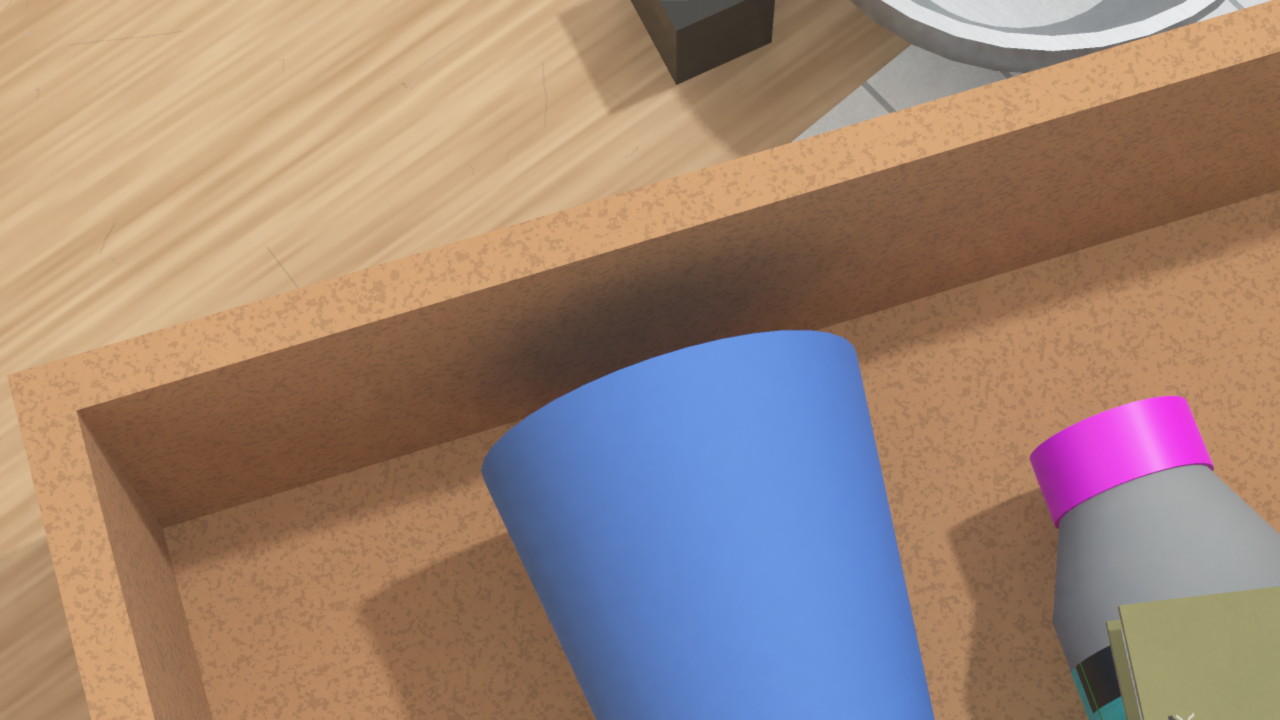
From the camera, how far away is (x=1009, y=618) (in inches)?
18.19

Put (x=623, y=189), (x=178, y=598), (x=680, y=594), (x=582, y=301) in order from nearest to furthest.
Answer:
(x=680, y=594), (x=582, y=301), (x=178, y=598), (x=623, y=189)

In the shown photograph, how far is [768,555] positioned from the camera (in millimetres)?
401

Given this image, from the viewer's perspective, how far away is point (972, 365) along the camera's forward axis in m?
0.478

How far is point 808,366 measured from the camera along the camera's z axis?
1.363 ft

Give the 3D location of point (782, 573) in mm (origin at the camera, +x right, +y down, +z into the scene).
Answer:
(23, 34, 400)

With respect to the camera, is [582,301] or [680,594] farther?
[582,301]

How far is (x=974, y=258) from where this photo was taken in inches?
18.53

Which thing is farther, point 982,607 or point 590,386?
point 982,607

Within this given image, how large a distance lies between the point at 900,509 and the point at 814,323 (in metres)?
0.039

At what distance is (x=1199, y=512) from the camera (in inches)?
16.83

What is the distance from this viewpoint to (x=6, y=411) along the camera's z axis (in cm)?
48.3

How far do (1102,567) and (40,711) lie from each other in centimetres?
19.6

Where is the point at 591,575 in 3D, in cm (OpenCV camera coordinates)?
(-0.8, 3.5, 40.9)

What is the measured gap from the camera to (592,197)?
0.496 metres

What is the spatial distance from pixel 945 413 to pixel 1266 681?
103 mm

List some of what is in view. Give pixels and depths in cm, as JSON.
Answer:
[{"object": "bottle", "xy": [1140, 530], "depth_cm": 42.7}]
